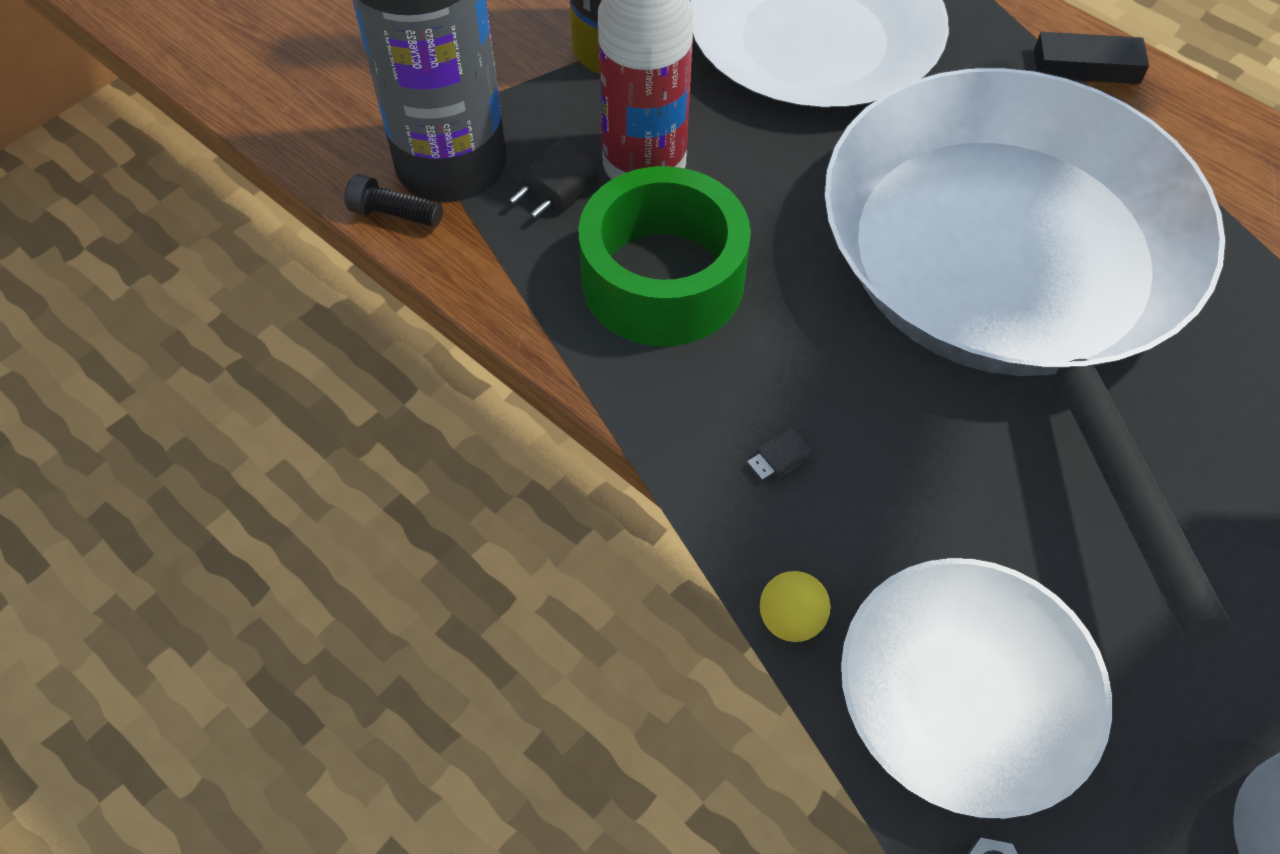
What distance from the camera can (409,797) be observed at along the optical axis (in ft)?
4.384

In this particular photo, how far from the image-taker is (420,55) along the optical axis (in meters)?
0.662

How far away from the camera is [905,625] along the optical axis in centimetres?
60.4

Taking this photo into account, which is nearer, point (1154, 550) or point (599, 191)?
point (1154, 550)

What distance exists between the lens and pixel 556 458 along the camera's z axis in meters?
1.570

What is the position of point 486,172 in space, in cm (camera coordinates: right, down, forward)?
(-10.1, -16.7, 76.0)

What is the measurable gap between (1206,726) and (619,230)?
1.418ft

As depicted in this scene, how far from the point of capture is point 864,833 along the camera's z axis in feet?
4.320

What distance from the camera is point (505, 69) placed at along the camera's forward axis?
32.81 inches

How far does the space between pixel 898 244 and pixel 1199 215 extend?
0.182 meters

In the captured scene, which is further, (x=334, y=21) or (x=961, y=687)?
(x=334, y=21)

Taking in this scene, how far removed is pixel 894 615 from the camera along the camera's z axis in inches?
23.68

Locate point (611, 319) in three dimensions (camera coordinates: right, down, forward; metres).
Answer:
(-0.017, -0.065, 0.702)

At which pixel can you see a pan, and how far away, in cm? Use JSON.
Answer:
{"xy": [1038, 257], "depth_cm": 73.8}

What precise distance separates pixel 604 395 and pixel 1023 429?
246 millimetres

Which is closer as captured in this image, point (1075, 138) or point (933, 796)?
point (933, 796)

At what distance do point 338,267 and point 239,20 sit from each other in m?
0.897

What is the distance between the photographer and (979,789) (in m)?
0.558
